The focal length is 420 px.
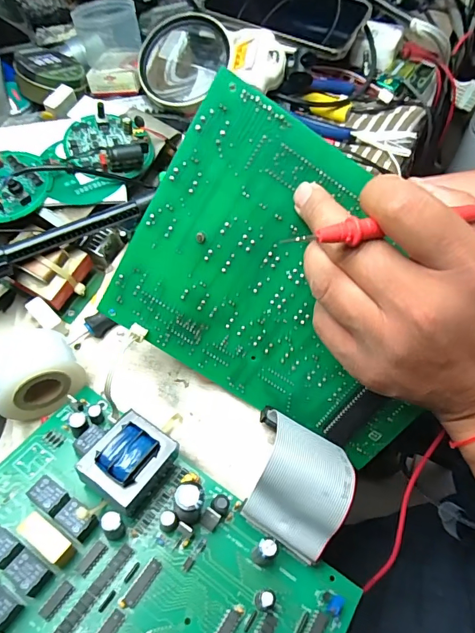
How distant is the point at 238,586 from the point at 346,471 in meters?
0.094

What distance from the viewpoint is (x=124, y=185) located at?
352mm

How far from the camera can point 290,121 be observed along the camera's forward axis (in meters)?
0.229

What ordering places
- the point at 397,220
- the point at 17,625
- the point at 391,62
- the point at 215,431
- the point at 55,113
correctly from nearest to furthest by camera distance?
1. the point at 397,220
2. the point at 17,625
3. the point at 215,431
4. the point at 55,113
5. the point at 391,62

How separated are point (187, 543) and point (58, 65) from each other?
46.8cm

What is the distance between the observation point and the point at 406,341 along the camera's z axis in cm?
18.7

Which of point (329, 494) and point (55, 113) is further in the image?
point (55, 113)

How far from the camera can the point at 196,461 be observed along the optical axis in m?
0.281

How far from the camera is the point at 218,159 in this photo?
24.0 centimetres

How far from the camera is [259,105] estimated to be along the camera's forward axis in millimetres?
228

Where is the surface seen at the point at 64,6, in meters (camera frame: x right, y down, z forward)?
(-0.207, -0.371, 0.532)

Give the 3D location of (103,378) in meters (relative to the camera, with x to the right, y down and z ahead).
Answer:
(-0.101, 0.047, 0.314)

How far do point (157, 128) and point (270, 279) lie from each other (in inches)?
8.00

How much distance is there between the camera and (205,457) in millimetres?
282

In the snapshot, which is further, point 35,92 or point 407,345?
point 35,92

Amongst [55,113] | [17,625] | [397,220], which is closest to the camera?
[397,220]

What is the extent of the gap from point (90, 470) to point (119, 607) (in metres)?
0.076

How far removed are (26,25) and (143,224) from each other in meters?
0.414

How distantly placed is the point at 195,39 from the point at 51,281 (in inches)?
12.22

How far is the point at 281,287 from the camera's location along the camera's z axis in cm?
26.1

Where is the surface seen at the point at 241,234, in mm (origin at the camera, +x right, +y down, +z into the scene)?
(2, -48, 252)

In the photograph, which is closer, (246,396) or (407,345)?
(407,345)

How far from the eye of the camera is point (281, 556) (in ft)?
0.832
